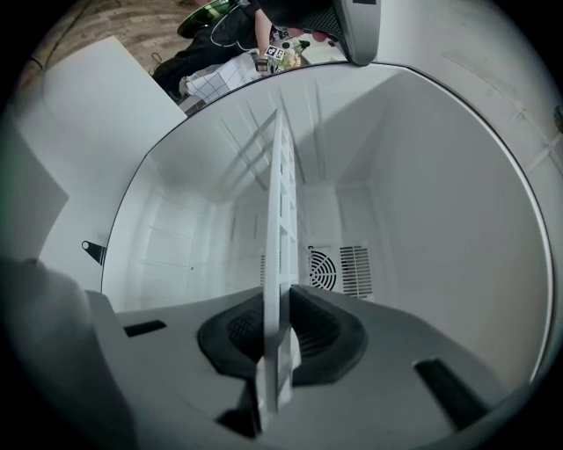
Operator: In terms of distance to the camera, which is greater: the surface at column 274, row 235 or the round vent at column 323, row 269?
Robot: The round vent at column 323, row 269
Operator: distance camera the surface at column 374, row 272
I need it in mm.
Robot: 192 millimeters
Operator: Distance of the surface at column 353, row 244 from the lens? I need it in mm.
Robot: 220 millimeters
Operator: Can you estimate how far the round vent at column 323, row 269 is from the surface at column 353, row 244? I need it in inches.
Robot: 2.7 inches
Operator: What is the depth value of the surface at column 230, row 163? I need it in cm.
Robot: 20.0 centimeters
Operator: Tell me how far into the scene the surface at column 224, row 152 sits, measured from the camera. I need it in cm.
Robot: 18.0 centimeters
